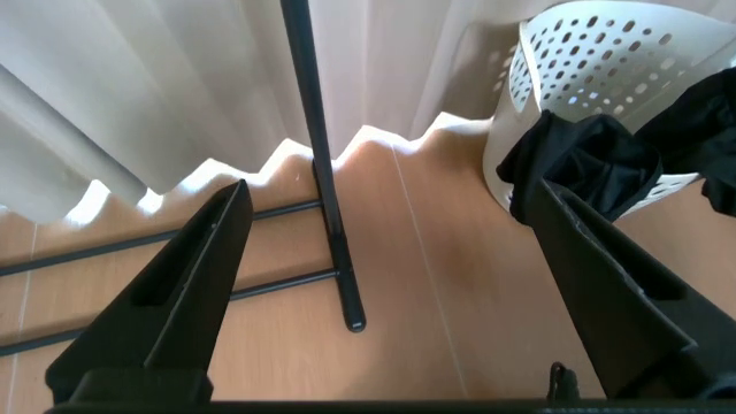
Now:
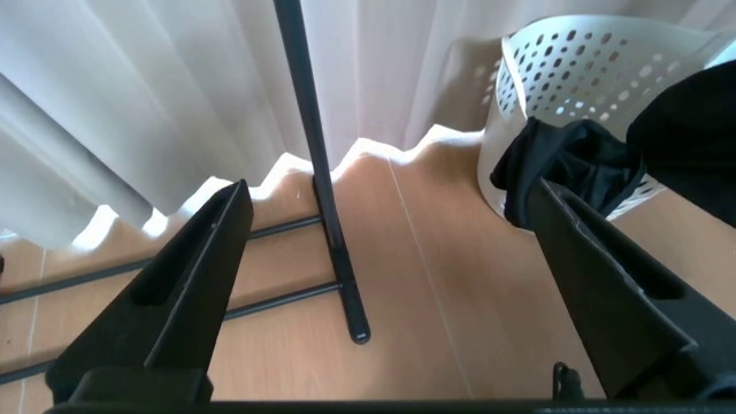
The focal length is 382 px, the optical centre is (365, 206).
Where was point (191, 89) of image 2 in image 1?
[187, 65]
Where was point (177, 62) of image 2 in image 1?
[172, 36]
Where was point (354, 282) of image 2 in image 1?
[352, 270]
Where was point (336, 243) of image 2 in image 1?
[335, 229]
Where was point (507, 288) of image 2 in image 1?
[507, 282]
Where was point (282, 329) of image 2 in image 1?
[277, 315]
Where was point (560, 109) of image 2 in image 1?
[573, 99]
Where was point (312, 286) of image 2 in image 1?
[309, 273]
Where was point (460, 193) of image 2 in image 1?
[464, 183]
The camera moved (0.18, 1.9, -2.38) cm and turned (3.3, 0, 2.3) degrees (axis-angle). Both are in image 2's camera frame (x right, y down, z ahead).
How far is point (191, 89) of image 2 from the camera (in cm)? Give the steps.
Same point in image 1: (187, 65)
Lens distortion: small
Without the rotation = (187, 65) rotated by (-3.3, 0, -2.3) degrees = (185, 97)
Disparity in y = 97 - 89 = 8 px, too small to triangulate
Depth by eye: about 60.8 cm
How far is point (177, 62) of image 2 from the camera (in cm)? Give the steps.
Same point in image 1: (172, 36)
Lens distortion: small
Without the rotation = (172, 36) rotated by (-3.3, 0, -2.3) degrees = (170, 69)
Disparity in x = 170 - 177 = -7 px, too small to triangulate
Depth by eye: about 55.7 cm
